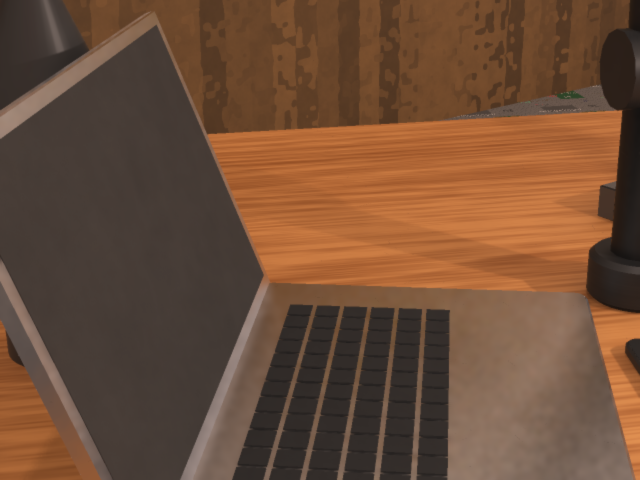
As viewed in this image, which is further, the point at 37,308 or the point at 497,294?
the point at 497,294

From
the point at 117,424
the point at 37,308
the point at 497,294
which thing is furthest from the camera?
the point at 497,294

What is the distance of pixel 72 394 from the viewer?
0.49 m

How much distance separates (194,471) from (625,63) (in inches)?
15.47

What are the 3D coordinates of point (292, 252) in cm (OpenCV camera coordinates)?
(-2.2, 1.0, 91.6)

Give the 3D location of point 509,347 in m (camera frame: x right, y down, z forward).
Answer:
(0.122, 0.069, 0.725)

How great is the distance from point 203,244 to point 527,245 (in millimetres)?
322

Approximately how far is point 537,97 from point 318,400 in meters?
3.39

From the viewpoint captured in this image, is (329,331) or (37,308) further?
(329,331)

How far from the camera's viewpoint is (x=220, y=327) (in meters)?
0.70

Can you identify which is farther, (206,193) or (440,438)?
(206,193)

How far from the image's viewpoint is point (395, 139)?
122.3cm

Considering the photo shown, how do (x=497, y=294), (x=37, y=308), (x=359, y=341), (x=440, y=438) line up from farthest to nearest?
(x=497, y=294), (x=359, y=341), (x=440, y=438), (x=37, y=308)

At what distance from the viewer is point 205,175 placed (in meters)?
0.76

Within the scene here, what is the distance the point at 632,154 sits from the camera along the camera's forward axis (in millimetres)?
776

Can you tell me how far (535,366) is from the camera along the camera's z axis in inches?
27.55

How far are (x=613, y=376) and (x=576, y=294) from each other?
0.10 meters

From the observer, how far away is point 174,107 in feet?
2.44

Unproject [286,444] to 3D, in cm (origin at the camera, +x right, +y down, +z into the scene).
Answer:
(-1.8, 11.2, 61.6)

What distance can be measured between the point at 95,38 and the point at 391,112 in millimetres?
1047

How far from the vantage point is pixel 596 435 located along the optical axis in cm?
62.2

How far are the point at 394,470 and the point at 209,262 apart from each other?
0.20 m

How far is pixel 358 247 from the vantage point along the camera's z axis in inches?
36.42
